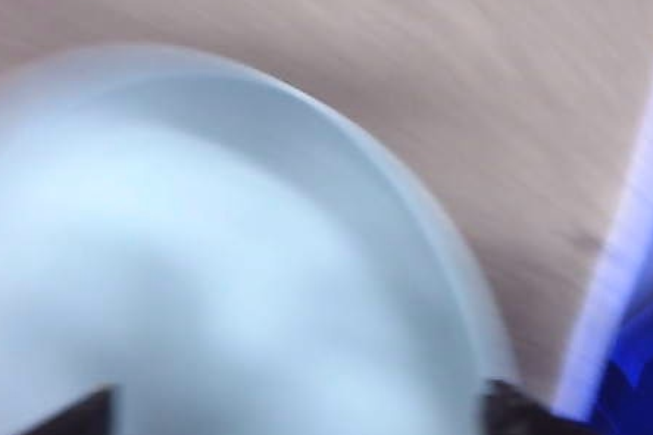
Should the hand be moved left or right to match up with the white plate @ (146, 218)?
Should be left.

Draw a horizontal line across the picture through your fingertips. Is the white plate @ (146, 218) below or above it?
In the picture, the white plate @ (146, 218) is above the fingertips.

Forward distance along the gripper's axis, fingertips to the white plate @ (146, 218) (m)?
0.088 m ahead.

